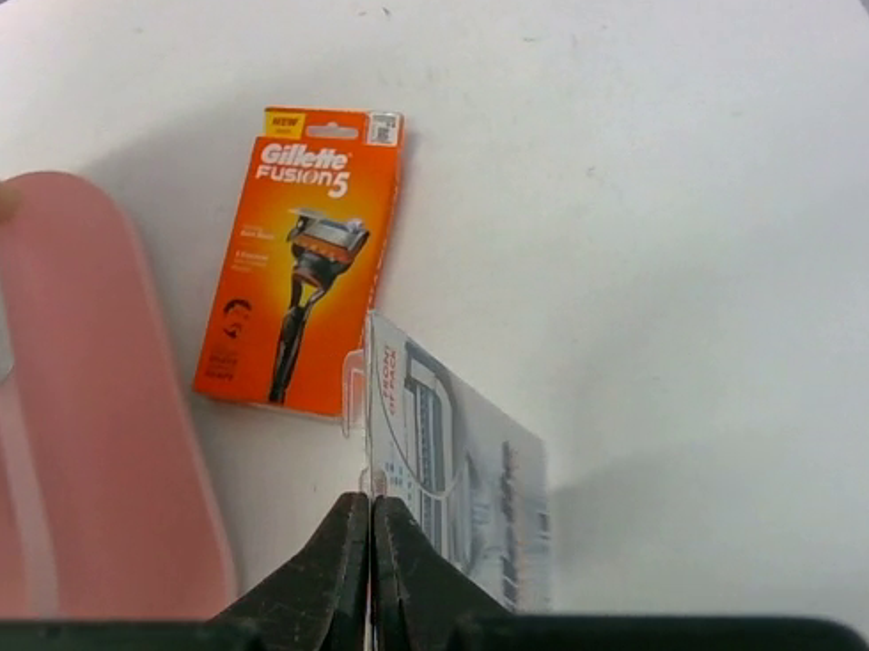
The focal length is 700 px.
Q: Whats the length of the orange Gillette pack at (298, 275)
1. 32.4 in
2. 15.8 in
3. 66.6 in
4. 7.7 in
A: 4
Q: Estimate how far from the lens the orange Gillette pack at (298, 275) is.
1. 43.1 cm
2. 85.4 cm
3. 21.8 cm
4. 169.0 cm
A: 1
